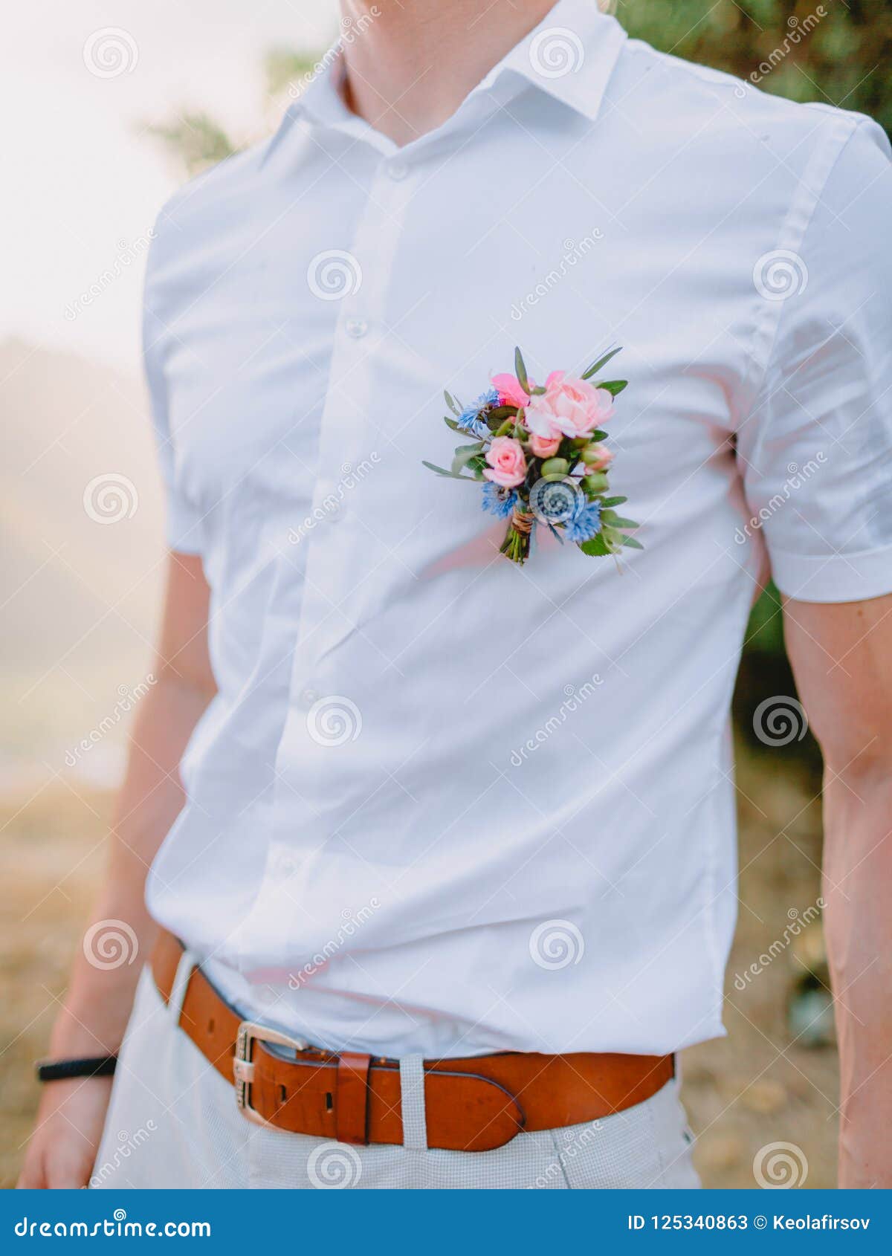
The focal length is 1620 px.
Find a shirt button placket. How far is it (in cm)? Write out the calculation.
Position in the image: (342, 452)
Endpoints: (282, 834), (387, 166)
Span in the image = sqrt((387 - 282)^2 + (834 - 166)^2) = 676 px
Physical span ≈ 38.0 cm
Distance = focal length * physical span / span in the image = 1620 * 38.0 / 676 = 91.1 cm
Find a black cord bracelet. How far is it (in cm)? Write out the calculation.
Position in the image: (76, 1068)
Endpoints: (36, 1072), (117, 1061)
Span in the image = sqrt((117 - 36)^2 + (1072 - 1061)^2) = 82 px
Physical span ≈ 5.4 cm
Distance = focal length * physical span / span in the image = 1620 * 5.4 / 82 = 106.7 cm
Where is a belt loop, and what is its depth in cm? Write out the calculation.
Position in the image: (352, 1099)
Endpoints: (351, 1142), (353, 1051)
Span in the image = sqrt((353 - 351)^2 + (1142 - 1051)^2) = 91 px
Physical span ≈ 5.0 cm
Distance = focal length * physical span / span in the image = 1620 * 5.0 / 91 = 89.0 cm
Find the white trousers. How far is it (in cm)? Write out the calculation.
Position in the image: (241, 1152)
Endpoints: (111, 1112), (693, 1172)
Span in the image = sqrt((693 - 111)^2 + (1172 - 1112)^2) = 585 px
Physical span ≈ 33.5 cm
Distance = focal length * physical span / span in the image = 1620 * 33.5 / 585 = 92.8 cm
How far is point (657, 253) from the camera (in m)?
0.869
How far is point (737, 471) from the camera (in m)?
0.897
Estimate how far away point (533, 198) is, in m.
0.901
